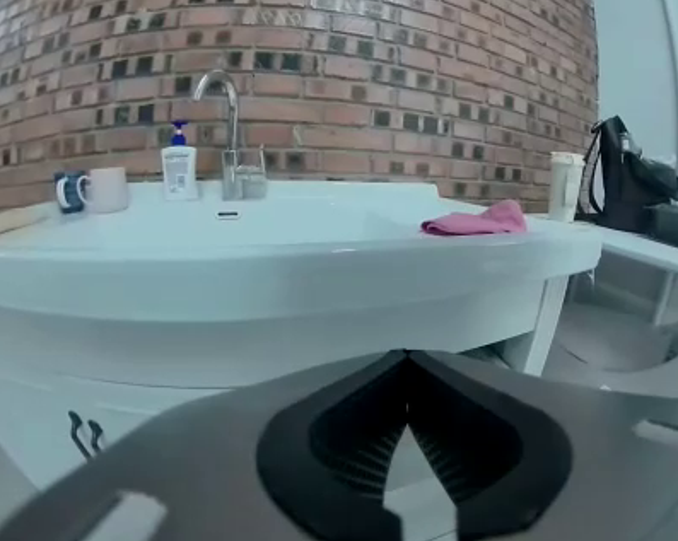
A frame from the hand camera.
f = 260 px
Operator: I want to know how far point <357, 248> is from the camera.
Robot: 17.1 centimeters
Operator: I want to know how far point <364, 256> is from the camera.
Robot: 17.3 centimeters
Operator: I want to know how far point <234, 342> is from the camera.
Robot: 22.4 centimeters
Operator: I want to know how far point <496, 173> is from the camera.
Robot: 67.5 centimeters
Operator: I want to know how far point <192, 273> is from the camera.
Robot: 16.3 centimeters
Operator: I want to know how far point <287, 69> is from the camera.
Robot: 51.4 centimeters
Operator: Point <287, 69> from point <234, 342>, distance?
Robot: 60.7 centimeters
Operator: Can you tell how far point <226, 263> is from the camera?
Robot: 16.3 centimeters
